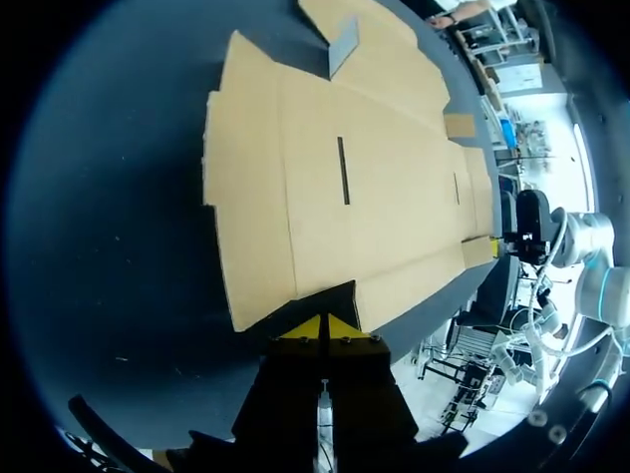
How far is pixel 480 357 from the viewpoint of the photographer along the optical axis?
3.693 ft

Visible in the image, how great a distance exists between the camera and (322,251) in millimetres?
118

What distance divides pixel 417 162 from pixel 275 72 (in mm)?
144

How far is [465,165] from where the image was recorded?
0.25 meters

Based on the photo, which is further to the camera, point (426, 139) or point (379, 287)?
point (426, 139)

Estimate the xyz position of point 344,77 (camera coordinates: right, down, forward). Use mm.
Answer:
(21, -122, 126)

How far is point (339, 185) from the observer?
0.12 meters

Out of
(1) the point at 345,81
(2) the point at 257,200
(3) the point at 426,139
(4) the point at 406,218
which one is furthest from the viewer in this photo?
(3) the point at 426,139

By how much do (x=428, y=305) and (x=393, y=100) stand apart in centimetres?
20.8

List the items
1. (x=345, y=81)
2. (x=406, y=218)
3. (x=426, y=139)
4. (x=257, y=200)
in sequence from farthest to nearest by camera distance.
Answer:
(x=426, y=139) → (x=406, y=218) → (x=345, y=81) → (x=257, y=200)

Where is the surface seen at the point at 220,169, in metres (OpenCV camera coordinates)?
(-0.044, -0.032, 0.088)

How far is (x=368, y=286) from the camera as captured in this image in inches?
5.43

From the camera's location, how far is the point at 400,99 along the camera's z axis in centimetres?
16.3

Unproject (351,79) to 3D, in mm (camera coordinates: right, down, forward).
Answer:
(27, -124, 129)

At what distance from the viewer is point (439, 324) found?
209 millimetres

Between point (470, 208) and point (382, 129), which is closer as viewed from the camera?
point (382, 129)

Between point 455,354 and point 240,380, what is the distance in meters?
2.01

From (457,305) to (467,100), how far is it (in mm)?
475

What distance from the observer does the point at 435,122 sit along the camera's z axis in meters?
0.20

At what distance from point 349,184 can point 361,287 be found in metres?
0.07

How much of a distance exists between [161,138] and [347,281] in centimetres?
13.2

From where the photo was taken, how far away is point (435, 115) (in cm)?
20.4

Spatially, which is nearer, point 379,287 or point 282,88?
point 282,88
